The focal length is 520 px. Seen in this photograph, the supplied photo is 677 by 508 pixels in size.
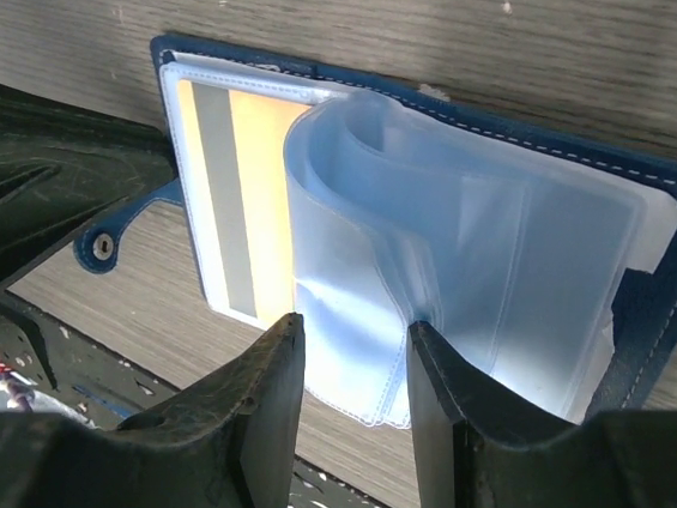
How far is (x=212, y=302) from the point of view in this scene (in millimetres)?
211

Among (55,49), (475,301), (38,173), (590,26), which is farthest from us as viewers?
(55,49)

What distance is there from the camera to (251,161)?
161mm

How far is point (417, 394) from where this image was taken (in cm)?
11.1

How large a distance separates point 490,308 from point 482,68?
6.1cm

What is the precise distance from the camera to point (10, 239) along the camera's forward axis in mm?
170

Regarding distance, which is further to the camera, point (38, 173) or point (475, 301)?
point (38, 173)

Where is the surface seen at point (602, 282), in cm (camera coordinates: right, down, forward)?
(6.2, 0.7, 11.9)

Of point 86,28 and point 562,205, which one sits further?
point 86,28

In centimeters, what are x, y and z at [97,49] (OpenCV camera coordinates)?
(-8.1, -6.9, 18.1)

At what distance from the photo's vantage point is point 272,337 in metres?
0.123

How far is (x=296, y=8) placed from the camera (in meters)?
0.132

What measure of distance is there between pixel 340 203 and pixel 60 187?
0.306ft

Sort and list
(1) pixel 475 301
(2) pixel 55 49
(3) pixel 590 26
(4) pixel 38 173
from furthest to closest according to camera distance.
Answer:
(2) pixel 55 49
(4) pixel 38 173
(1) pixel 475 301
(3) pixel 590 26

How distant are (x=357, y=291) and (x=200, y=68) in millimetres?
78

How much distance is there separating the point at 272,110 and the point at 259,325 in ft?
0.295

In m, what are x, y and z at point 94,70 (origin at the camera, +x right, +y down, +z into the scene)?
(-0.085, -0.064, 0.187)

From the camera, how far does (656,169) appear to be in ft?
0.338

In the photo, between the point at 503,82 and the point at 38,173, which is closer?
the point at 503,82

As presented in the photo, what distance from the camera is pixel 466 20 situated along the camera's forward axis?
0.111 m

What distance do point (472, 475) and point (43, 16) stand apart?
0.205 metres

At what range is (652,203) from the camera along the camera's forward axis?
105mm

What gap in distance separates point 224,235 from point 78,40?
0.273 feet
